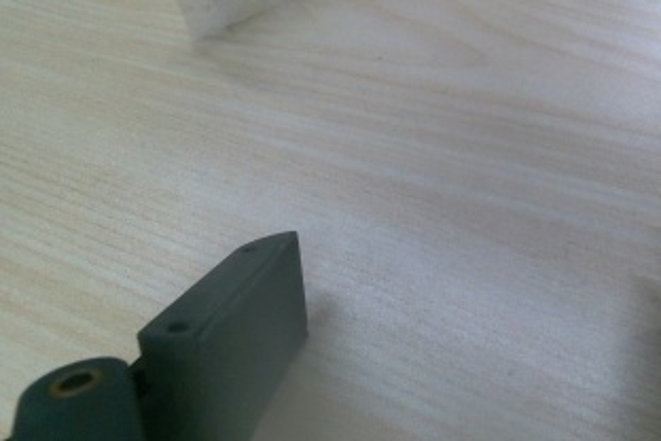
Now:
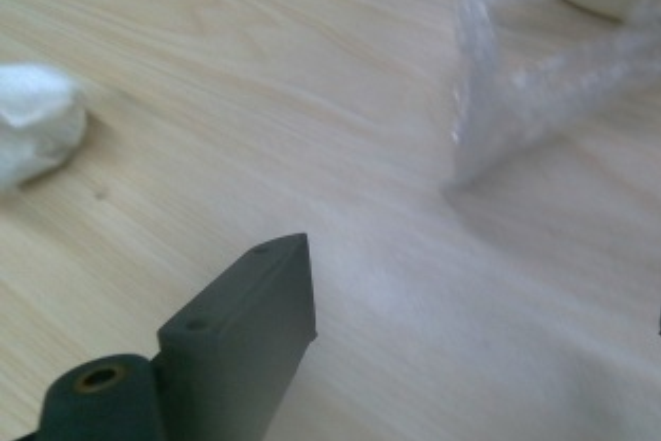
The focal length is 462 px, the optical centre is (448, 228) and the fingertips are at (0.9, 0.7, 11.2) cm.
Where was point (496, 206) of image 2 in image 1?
[259, 51]
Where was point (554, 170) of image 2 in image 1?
[321, 11]
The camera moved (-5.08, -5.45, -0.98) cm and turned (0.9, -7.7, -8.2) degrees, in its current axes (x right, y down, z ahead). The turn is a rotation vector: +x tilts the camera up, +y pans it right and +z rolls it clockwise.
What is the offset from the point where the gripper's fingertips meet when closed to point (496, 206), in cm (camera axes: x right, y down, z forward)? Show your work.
In image 1: (259, 51)
Lens distortion: small
With the camera's turn undone = (259, 51) rotated by (-0.9, 7.7, 8.2) degrees = (354, 47)
Parallax in y = 47 - 206 = -159 px
Pixels from centre = 47 - 228 = -181 px
Depth = (focal length · move down - pixels from centre · move ahead) / parallax = (462 · (-5.45) - (-181) · (-0.98)) / (-159) = (-2517.9 - 177.38) / (-159) = -2695.28 / (-159) = 17.0 cm
Right of the camera = (x - centre x) · depth / focal length = (496 - 448) · 17.0 / 462 = 1.8 cm
Down from the camera = (y - centre y) · depth / focal length = (206 - 228) · 17.0 / 462 = -0.8 cm
From the fingertips = (right, down, depth) - fingertips = (1.8, -0.8, 17.0) - (0.9, 0.7, 11.2) = (0.9, -1.5, 5.8) cm
Between the fingers? no
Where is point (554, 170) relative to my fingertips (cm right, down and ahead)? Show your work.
In image 1: (321, 11)
Lens distortion: small
With the camera's turn undone = (321, 11) rotated by (-0.9, 7.7, 8.2) degrees = (417, 14)
Parallax in y = 14 - 170 = -156 px
Pixels from centre = 14 - 228 = -214 px
Depth = (focal length · move down - pixels from centre · move ahead) / parallax = (462 · (-5.45) - (-214) · (-0.98)) / (-156) = (-2517.9 - 209.72) / (-156) = -2727.62 / (-156) = 17.5 cm
Right of the camera = (x - centre x) · depth / focal length = (554 - 448) · 17.5 / 462 = 4.0 cm
Down from the camera = (y - centre y) · depth / focal length = (170 - 228) · 17.5 / 462 = -2.2 cm
From the fingertips = (right, down, depth) - fingertips = (4.0, -2.2, 17.5) - (0.9, 0.7, 11.2) = (3.1, -2.9, 6.3) cm
Between the fingers? no
